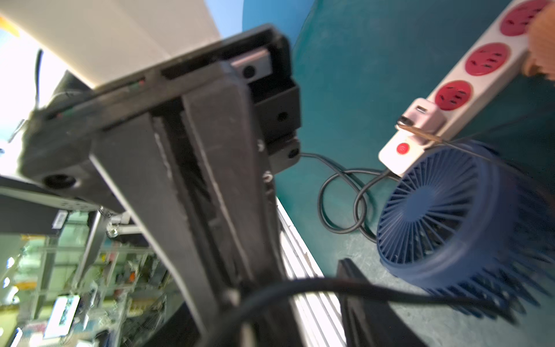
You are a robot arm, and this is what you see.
### For a loop over y counting down from height-1 in top-left-origin pixel coordinates, which is reached first, the blue fan at (444, 216) or the pale adapter at (422, 117)? Format: JSON
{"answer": "the blue fan"}

### To group a napkin with the pale adapter at (422, 117), which side of the photo, left or right, should it be placed on? Format: JSON
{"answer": "right"}

### If a wipe transition reveals the image starting from the right edge, is the gripper revealed after or before the blue fan at (444, 216)? Format: JSON
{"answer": "after"}

### From the camera's point of view, which way should the gripper move to get away from the blue fan at (444, 216), left or right? Format: JSON
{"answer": "left"}

### Reading the image line by line, starting at the top like a page of text, which of the strip at (471, 77) or the blue fan at (444, 216) comes earlier? Format: JSON
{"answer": "the strip"}

